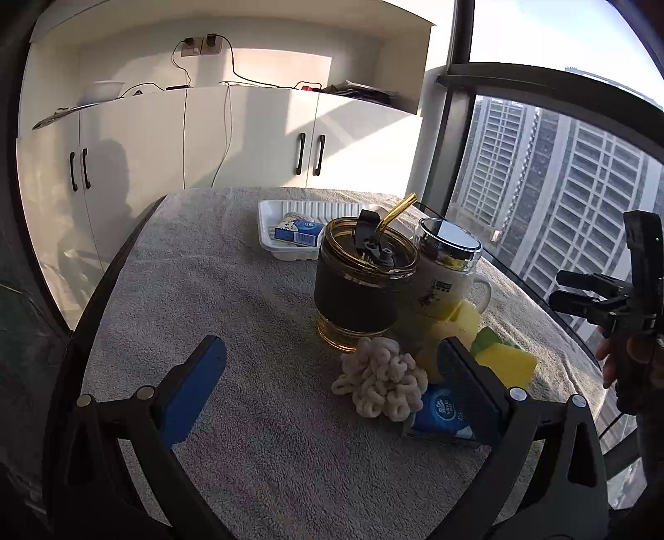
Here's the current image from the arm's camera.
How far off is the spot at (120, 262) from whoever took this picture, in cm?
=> The spot at (120, 262) sits 30.2 cm from the camera.
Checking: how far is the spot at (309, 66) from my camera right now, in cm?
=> The spot at (309, 66) has a depth from the camera of 88.4 cm.
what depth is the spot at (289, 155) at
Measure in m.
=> The z-distance from the camera to the spot at (289, 155) is 0.716 m.
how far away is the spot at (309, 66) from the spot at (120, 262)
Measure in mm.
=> A straight line from the spot at (120, 262) to the spot at (309, 66) would be 1080 mm long.
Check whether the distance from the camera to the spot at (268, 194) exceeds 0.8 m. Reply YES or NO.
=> NO
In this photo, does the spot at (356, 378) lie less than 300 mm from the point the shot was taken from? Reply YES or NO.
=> YES
